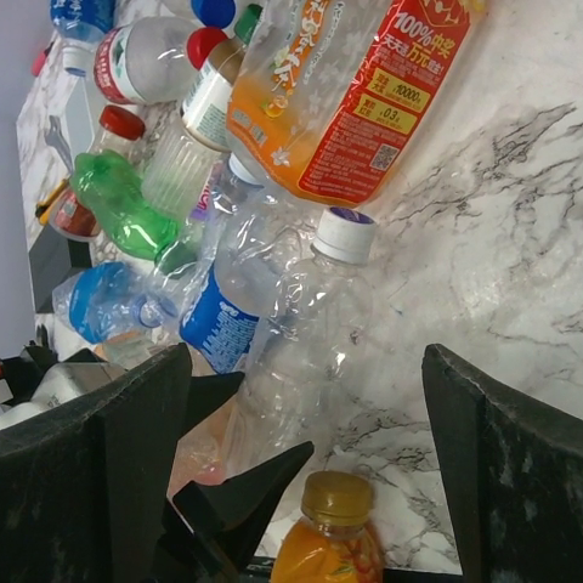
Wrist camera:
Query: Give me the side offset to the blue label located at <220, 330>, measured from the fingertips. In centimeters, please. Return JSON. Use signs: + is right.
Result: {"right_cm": -6}
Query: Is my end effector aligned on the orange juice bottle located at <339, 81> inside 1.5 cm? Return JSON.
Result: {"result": false}
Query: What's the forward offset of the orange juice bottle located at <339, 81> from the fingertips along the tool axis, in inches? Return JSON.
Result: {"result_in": 5}
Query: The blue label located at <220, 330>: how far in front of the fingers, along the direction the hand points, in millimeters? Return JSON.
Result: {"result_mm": 113}
